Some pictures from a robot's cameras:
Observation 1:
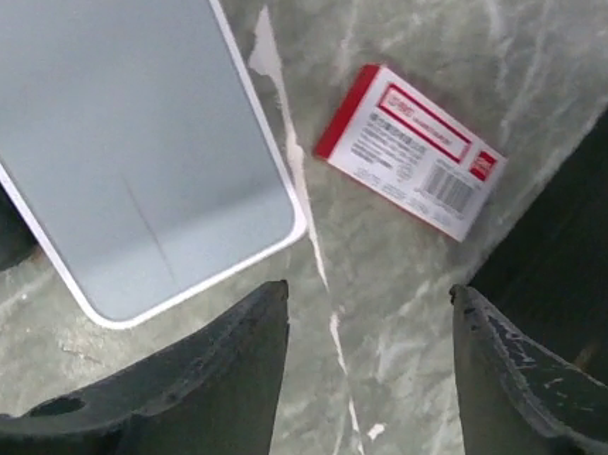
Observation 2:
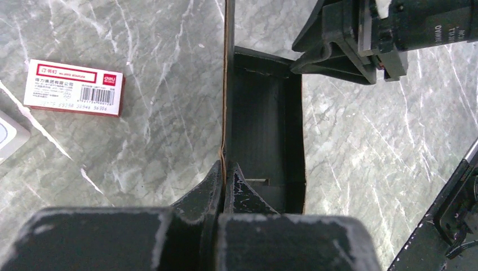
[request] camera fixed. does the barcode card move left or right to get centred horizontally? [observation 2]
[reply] Right
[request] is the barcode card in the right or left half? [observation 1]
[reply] Right
